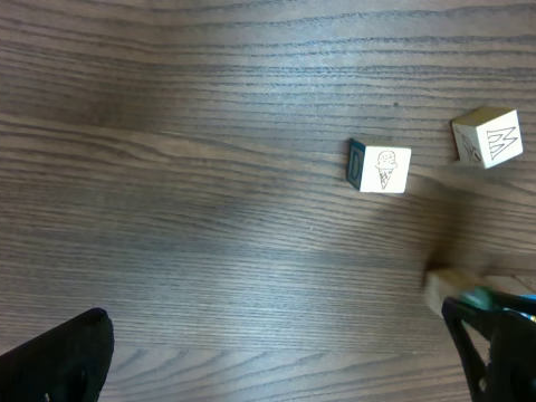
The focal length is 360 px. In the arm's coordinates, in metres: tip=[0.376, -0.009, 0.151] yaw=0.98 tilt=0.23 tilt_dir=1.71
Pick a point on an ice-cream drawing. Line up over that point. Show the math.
Ice-cream drawing: at (385, 170)
Going straight down, the gripper lands at: (254, 182)
Error right in the picture ≈ 0.080 m
Error up in the picture ≈ 0.012 m
Picture right, in the arm's axes = (cos(yaw), sin(yaw)) = (cos(0.98), sin(0.98)) = (0.557, 0.830)
Picture up, in the arm's axes = (-sin(yaw), cos(yaw)) = (-0.830, 0.557)
Move = error right × picture right + error up × picture up = 0.080 × (0.557, 0.830) + 0.012 × (-0.830, 0.557) = (0.035, 0.073) m
New position = tip + move = (0.376, -0.009) + (0.035, 0.073) = (0.411, 0.064) m
Distance to move = √(0.035² + 0.073²) = 0.081 m
Lined up already (within 0.02 m)? 0.081 ≥ 0.02, so no
